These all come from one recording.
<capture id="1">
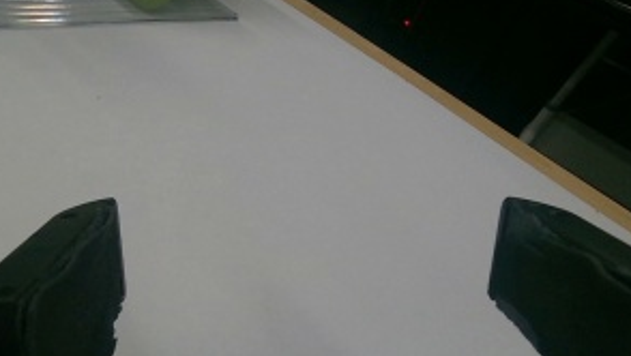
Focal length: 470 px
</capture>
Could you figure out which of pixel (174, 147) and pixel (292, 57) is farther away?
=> Pixel (292, 57).
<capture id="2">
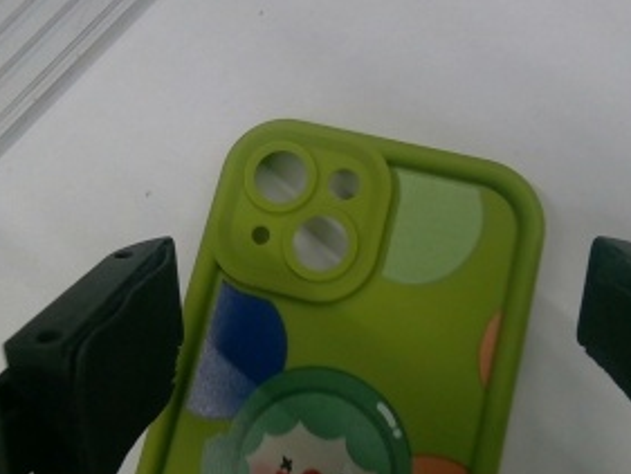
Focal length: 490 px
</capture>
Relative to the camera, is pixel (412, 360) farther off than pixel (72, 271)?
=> Nope.
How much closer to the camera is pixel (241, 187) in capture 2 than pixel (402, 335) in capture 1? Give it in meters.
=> 0.100 metres.
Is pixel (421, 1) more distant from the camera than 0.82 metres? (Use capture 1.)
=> Yep.
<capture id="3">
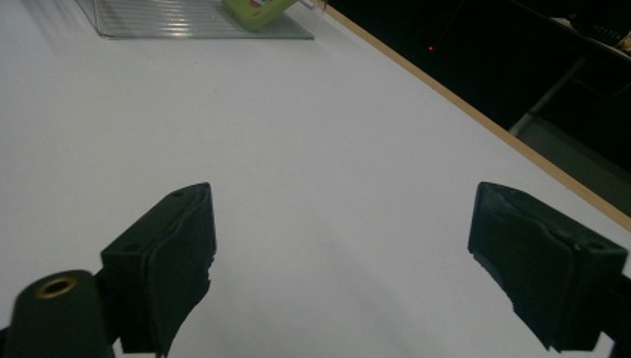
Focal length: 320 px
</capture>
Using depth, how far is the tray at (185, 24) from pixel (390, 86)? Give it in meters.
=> Approximately 0.244 metres.
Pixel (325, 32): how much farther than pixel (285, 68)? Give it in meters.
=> Approximately 0.120 metres.
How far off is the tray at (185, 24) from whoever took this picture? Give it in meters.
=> Approximately 0.334 metres.
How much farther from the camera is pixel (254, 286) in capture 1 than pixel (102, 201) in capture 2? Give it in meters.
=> 0.072 metres.
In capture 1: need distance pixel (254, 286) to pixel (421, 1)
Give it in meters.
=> Approximately 2.015 metres.
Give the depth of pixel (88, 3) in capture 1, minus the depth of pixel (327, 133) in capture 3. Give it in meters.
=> 0.068 metres.
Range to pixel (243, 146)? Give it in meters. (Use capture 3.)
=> Approximately 0.235 metres.
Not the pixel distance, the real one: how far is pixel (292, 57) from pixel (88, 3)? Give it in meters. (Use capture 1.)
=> Approximately 0.172 metres.
